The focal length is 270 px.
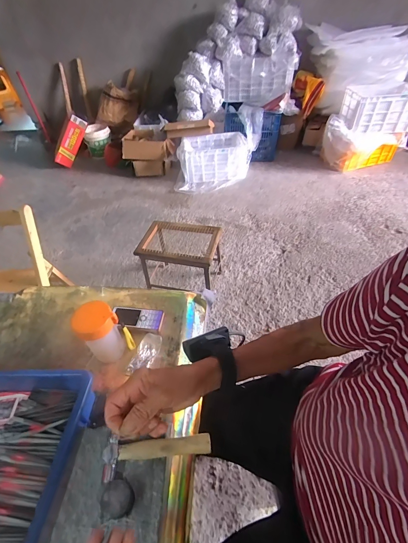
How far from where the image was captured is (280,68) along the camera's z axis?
215.0cm

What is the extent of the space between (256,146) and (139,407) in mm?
2364

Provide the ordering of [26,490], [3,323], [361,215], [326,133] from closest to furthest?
[26,490] → [3,323] → [361,215] → [326,133]

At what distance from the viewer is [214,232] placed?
3.953 ft

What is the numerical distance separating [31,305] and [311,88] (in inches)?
97.71

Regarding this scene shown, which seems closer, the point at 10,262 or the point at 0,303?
the point at 0,303

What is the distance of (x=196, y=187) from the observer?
7.216 ft

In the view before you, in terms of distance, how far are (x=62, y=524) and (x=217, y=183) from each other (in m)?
2.139

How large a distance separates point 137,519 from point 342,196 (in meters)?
2.050

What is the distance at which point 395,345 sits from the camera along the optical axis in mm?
251

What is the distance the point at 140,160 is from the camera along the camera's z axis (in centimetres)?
225.4

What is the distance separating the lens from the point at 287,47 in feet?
6.627

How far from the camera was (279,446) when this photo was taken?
46.3 centimetres

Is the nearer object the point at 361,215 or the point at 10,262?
the point at 10,262

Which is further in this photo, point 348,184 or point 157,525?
point 348,184

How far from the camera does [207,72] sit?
2.177 metres

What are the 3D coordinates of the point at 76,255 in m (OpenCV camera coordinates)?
(-0.783, -0.099, 1.636)

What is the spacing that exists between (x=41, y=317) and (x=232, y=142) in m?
2.197

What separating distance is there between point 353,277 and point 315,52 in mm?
1935

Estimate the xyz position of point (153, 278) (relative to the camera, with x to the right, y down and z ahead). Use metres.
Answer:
(-0.275, 0.040, 1.446)

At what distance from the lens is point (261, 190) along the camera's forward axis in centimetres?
204.1

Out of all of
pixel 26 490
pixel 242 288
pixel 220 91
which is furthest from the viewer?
pixel 220 91

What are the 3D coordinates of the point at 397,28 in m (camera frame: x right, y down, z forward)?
(1.392, -1.753, 1.919)
